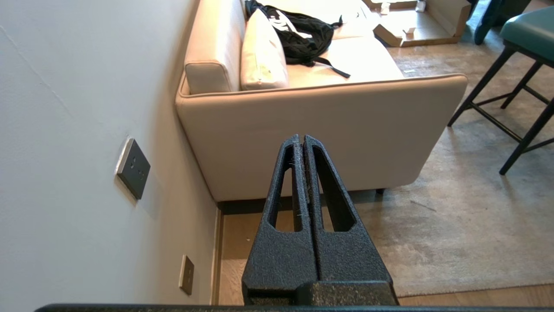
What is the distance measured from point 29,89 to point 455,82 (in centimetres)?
92.2

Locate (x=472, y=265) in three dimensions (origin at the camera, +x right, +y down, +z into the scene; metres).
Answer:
(0.768, 0.405, 1.104)

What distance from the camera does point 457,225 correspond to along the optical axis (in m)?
1.210

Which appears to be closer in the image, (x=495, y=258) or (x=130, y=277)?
(x=130, y=277)

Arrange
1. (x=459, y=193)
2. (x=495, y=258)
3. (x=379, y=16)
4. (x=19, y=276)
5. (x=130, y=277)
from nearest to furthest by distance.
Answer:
(x=19, y=276)
(x=130, y=277)
(x=495, y=258)
(x=459, y=193)
(x=379, y=16)

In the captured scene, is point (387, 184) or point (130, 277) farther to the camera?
point (387, 184)

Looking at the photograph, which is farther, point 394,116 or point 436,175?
point 436,175

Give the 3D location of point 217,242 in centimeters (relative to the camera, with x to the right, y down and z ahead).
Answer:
(-24.5, 32.7, 115.2)

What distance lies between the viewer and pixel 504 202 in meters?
1.268

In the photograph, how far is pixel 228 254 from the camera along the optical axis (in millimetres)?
1185

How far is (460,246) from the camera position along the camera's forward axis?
3.781 ft

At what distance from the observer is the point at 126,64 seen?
1.710ft

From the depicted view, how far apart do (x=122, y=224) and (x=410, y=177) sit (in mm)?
1035

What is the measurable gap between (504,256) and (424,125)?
2.262ft

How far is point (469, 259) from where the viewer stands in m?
1.119

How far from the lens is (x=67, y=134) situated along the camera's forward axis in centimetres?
35.5

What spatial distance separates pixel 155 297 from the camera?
0.571 m

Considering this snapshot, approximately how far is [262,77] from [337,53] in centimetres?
64.9

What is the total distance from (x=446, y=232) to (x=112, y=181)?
1260 millimetres

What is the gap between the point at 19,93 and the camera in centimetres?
29.0

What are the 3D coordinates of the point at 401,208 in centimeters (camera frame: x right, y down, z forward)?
(56.1, 20.9, 127.3)

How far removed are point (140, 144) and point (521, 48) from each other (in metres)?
1.417

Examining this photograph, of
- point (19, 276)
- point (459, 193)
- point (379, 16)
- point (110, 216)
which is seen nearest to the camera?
point (19, 276)
